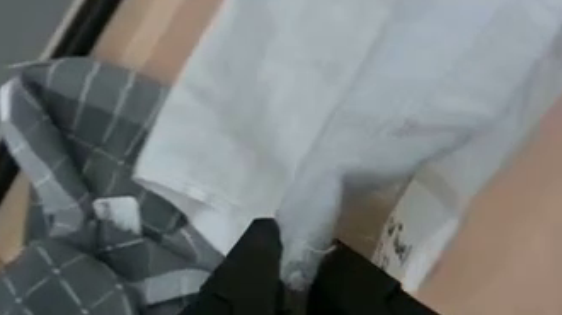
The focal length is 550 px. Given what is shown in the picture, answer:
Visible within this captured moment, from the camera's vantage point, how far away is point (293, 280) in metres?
0.09

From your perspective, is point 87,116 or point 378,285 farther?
point 87,116

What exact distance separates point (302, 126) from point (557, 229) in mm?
178

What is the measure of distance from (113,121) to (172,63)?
69mm

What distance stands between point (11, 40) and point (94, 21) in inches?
43.10

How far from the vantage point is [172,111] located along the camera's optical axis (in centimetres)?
43.4

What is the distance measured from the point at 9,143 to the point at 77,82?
0.08m

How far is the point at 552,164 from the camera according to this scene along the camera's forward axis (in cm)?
37.3

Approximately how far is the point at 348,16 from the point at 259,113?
3.93 inches

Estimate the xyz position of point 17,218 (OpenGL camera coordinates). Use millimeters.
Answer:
(-227, -53, -450)

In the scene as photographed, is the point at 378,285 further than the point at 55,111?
No

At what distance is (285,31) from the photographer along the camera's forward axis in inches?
17.10

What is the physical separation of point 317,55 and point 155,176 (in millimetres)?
156

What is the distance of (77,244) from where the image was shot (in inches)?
15.53

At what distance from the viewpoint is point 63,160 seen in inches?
16.97

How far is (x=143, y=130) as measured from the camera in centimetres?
43.8

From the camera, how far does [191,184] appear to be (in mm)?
418

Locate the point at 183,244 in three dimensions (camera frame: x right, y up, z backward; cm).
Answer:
(-7.3, -6.4, -40.0)

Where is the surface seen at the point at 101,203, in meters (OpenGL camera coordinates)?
(-0.143, -0.036, -0.422)

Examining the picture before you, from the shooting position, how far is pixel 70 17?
1.533 ft

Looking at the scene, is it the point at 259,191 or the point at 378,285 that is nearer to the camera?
the point at 378,285
